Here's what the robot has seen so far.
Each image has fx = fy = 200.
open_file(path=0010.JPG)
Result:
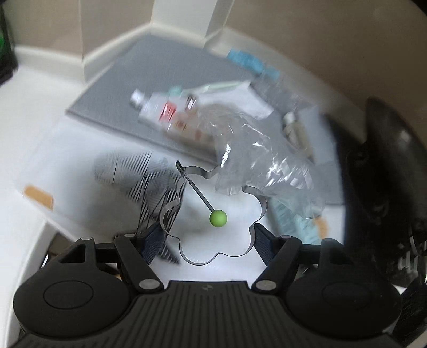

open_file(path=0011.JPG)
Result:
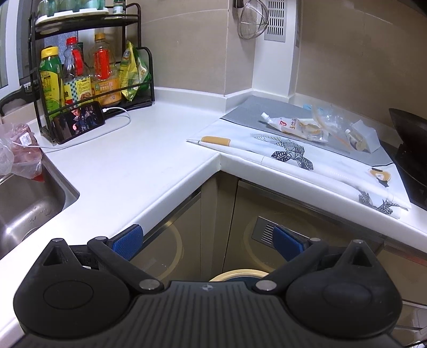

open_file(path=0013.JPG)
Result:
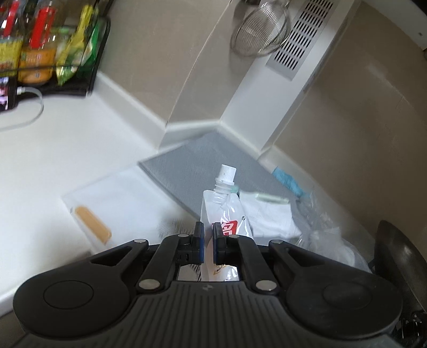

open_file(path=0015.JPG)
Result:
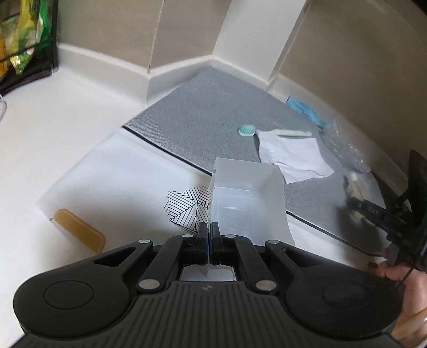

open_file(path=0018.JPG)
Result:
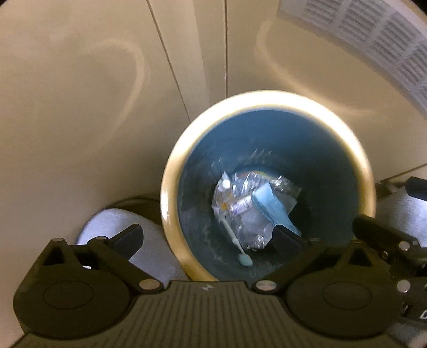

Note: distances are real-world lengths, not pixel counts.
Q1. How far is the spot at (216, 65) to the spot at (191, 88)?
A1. About 6.9 centimeters.

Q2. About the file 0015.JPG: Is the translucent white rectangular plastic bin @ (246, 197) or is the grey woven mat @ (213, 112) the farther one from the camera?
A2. The grey woven mat.

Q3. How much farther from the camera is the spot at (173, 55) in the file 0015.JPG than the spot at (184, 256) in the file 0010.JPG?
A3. 10.5 centimeters.

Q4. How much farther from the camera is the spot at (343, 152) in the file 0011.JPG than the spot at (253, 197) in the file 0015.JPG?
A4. 21.7 centimeters.

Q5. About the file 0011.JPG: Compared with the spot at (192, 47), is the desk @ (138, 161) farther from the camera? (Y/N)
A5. N.

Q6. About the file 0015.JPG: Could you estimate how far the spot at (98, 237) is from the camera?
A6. About 14.4 centimeters.

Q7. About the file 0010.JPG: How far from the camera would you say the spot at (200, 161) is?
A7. About 26.2 centimeters.

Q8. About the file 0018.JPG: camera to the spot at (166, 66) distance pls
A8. About 23.4 centimeters.

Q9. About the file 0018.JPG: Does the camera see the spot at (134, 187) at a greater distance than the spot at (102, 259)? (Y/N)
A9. Y.

